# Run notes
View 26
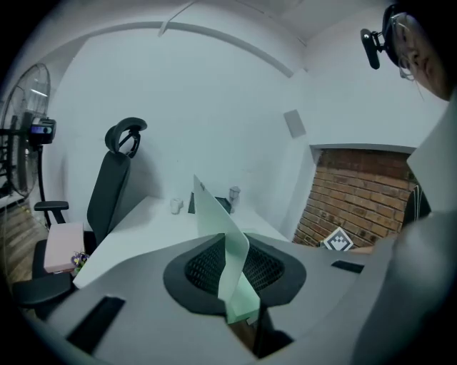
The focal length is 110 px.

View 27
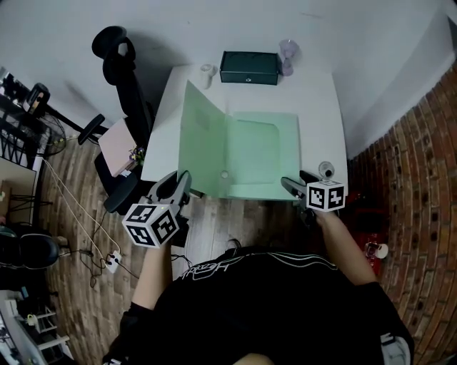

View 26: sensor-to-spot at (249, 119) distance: 70 cm
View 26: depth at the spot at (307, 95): 73 cm
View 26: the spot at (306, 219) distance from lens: 77 cm
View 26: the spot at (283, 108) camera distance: 77 cm
